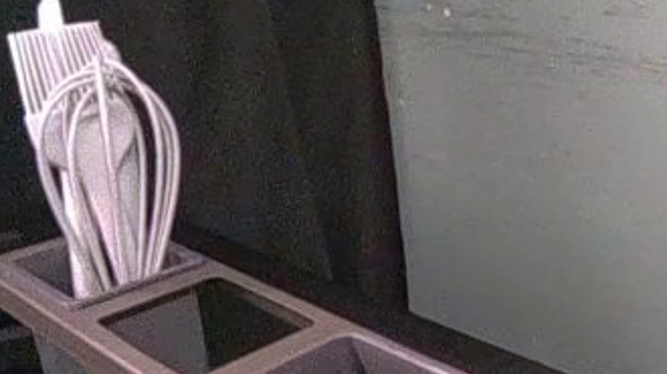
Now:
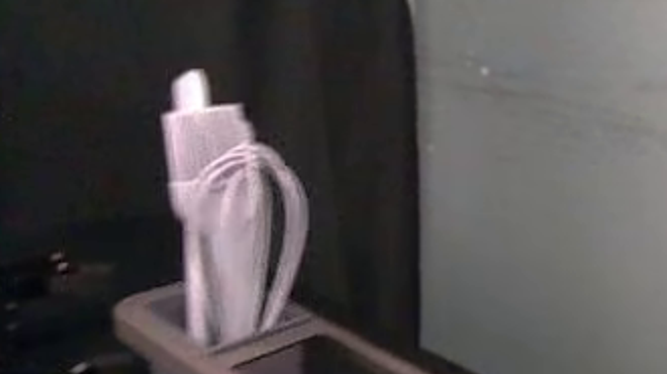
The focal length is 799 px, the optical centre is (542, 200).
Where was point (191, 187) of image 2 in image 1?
[42, 117]
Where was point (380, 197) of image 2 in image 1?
[351, 157]
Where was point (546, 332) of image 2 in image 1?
[534, 284]
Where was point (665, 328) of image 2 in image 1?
[656, 269]
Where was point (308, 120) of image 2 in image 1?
[265, 80]
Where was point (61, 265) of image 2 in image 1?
out of view
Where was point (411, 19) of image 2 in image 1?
out of view
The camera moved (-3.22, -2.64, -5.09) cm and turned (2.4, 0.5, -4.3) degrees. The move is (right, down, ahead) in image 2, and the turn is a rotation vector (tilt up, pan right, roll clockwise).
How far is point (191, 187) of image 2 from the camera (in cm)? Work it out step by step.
Match in image 1: (42, 117)
Lens distortion: small
Corrected for the turn = (42, 117) rotated by (-2.4, -0.5, 4.3) degrees = (41, 113)
Parallax in x = 41 - 191 = -150 px
Pixels from centre = 41 - 542 = -501 px
Depth = (focal length * move right - pixels from centre * move ahead) / parallax = (799 * (-3.22) - (-501) * (-5.09)) / (-150) = (-2572.78 - 2550.09) / (-150) = -5122.87 / (-150) = 34.2 cm
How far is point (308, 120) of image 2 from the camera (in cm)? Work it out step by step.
Match in image 1: (265, 80)
Lens distortion: small
Corrected for the turn = (265, 80) rotated by (-2.4, -0.5, 4.3) degrees = (267, 93)
Parallax in x = 267 - 308 = -41 px
Pixels from centre = 267 - 542 = -275 px
Depth = (focal length * move right - pixels from centre * move ahead) / parallax = (799 * (-3.22) - (-275) * (-5.09)) / (-41) = (-2572.78 - 1399.75) / (-41) = -3972.53 / (-41) = 96.9 cm
